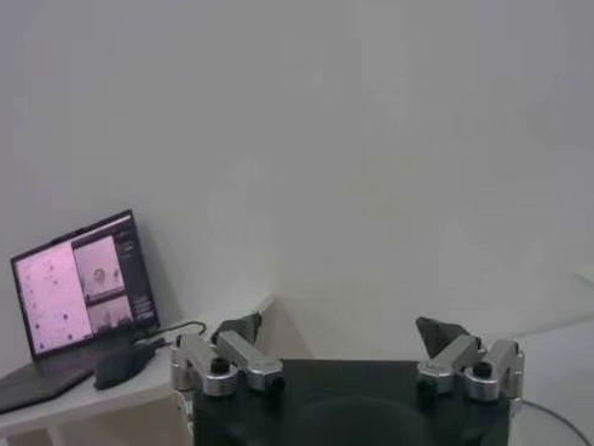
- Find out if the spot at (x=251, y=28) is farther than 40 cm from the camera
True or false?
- true
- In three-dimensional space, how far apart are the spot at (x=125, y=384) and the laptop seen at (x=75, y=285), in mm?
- around 460 mm
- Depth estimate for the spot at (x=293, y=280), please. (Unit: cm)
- around 78.4 cm
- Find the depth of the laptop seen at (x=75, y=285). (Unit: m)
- around 0.907 m
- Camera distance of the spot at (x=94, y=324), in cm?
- around 88.7 cm
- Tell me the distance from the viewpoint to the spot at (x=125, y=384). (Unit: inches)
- around 21.1 in
